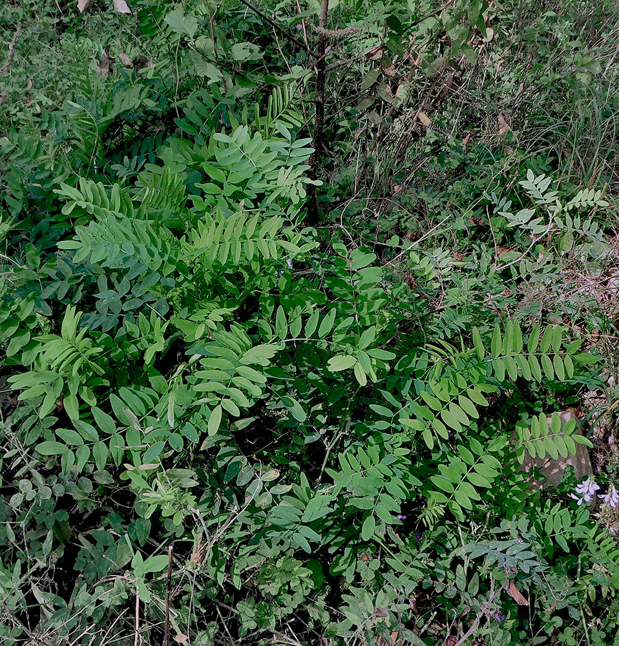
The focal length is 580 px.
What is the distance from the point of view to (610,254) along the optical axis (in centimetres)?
265

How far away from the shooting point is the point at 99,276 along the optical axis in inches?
78.7

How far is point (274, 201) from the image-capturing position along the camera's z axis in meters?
2.19

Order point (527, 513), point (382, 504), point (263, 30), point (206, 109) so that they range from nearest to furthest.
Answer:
point (382, 504) < point (527, 513) < point (206, 109) < point (263, 30)

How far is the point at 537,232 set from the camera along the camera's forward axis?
2.53m

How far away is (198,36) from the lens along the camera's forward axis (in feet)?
9.68

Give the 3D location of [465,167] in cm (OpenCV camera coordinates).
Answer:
(84, -84, 312)

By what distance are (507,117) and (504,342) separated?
2012 mm

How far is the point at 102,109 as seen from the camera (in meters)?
2.53

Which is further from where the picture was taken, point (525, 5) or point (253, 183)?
point (525, 5)

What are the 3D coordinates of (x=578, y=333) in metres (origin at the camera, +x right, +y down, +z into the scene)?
(1.10, 0.04, 2.37)

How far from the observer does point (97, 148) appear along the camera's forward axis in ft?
8.07

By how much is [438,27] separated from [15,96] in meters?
2.56

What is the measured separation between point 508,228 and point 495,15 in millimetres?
1555

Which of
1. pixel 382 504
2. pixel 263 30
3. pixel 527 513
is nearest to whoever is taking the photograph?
pixel 382 504

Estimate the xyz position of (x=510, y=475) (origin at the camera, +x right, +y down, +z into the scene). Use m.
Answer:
(0.70, 0.53, 2.03)

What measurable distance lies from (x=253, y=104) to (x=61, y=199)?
1045 millimetres

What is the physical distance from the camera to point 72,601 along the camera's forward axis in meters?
1.75

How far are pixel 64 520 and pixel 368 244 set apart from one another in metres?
1.78

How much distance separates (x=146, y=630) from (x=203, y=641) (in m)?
0.17

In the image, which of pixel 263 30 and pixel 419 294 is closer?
pixel 419 294

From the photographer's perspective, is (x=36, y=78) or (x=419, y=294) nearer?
(x=419, y=294)

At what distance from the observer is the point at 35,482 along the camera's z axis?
184cm
